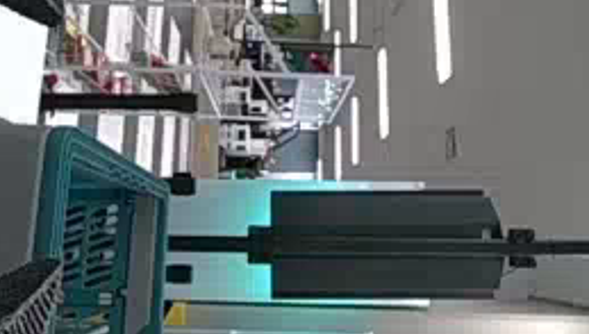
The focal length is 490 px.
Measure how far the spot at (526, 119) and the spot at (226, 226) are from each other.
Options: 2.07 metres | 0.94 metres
2.07 metres
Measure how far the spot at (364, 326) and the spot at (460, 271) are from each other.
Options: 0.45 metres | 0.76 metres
0.76 metres
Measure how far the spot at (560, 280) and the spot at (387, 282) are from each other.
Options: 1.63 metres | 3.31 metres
1.63 metres
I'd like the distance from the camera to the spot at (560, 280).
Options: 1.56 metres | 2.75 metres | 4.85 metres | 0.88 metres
2.75 metres
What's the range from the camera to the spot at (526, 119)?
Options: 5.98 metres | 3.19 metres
3.19 metres
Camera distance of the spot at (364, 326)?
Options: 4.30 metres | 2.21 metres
2.21 metres
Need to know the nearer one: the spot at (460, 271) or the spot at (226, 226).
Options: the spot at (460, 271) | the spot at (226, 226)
the spot at (460, 271)
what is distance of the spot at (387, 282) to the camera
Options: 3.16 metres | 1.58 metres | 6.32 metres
1.58 metres
